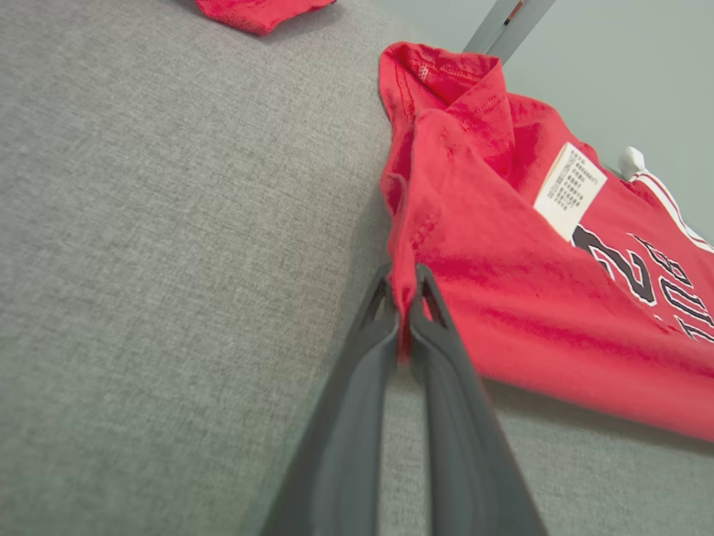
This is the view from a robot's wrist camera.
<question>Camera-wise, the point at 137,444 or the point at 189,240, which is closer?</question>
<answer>point at 137,444</answer>
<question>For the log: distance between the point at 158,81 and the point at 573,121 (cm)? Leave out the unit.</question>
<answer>73.9</answer>
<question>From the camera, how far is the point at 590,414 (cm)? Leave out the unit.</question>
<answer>15.5</answer>
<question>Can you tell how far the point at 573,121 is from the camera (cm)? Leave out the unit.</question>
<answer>65.4</answer>
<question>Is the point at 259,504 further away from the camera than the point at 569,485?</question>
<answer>No.</answer>
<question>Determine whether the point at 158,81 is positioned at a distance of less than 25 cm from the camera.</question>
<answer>Yes.</answer>
